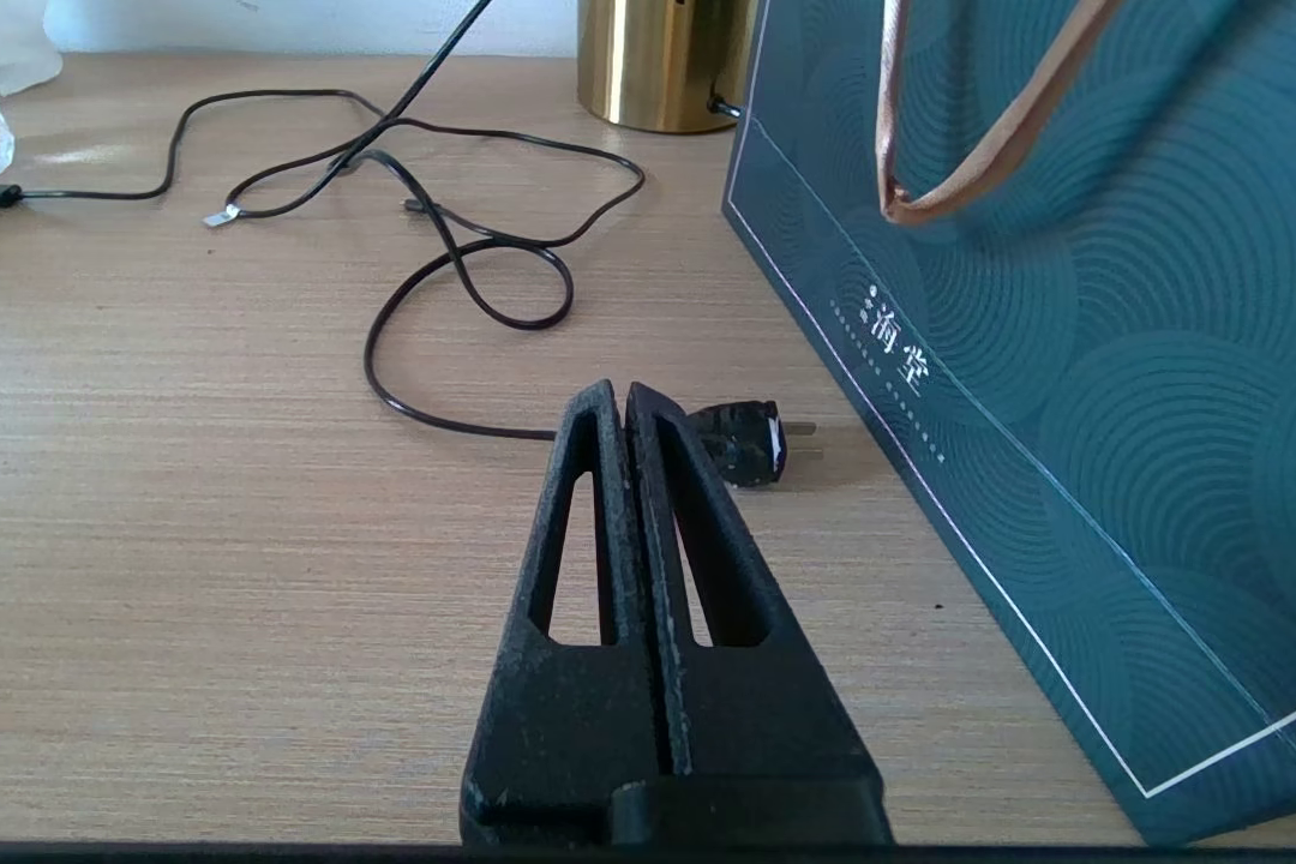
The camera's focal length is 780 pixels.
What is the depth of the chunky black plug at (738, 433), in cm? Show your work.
Physical size ≈ 3.2 cm
Edges: (734, 402), (745, 487)
Apparent size = √((745 - 734)² + (487 - 402)²) = 86 px
Distance = focal length × physical size / apparent size = 780 × 3.2 / 86 = 29.0 cm
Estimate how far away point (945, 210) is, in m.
0.191
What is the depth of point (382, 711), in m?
0.232
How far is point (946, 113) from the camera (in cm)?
21.9
